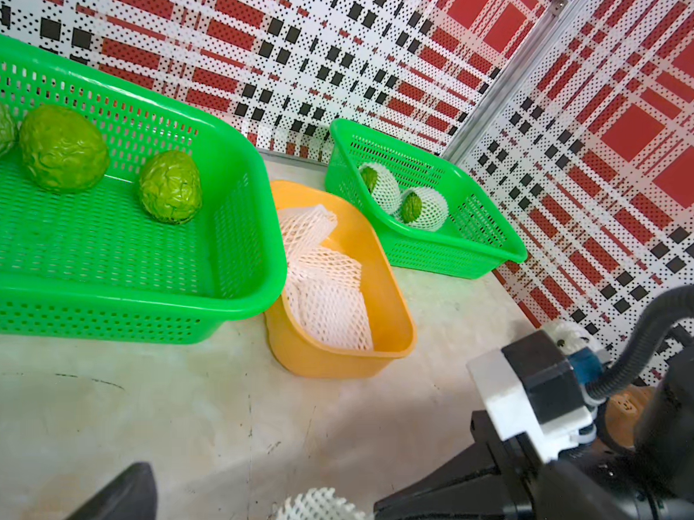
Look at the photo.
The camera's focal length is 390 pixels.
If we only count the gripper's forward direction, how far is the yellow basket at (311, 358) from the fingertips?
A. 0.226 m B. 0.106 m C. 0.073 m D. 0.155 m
A
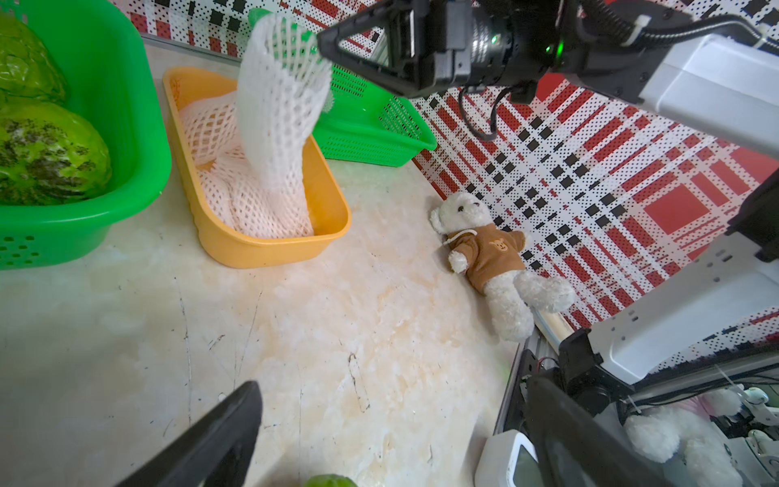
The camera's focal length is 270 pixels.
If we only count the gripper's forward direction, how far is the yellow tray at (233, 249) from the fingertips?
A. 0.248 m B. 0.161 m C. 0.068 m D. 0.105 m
B
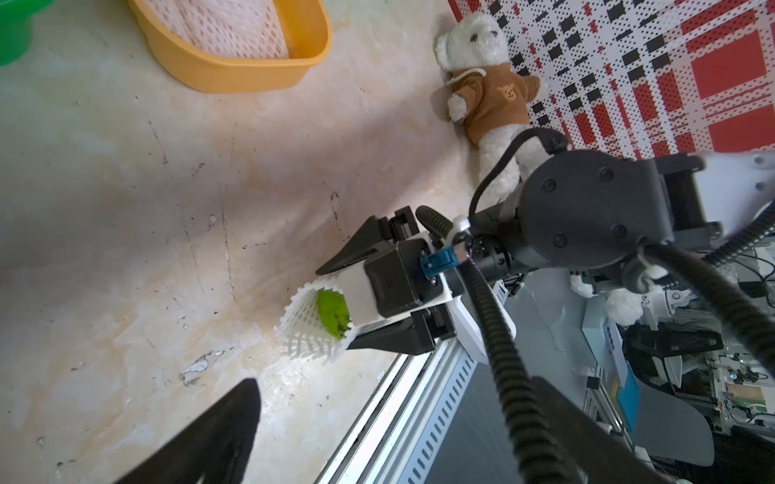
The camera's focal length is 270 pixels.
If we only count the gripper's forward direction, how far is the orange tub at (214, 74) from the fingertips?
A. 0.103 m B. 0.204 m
B
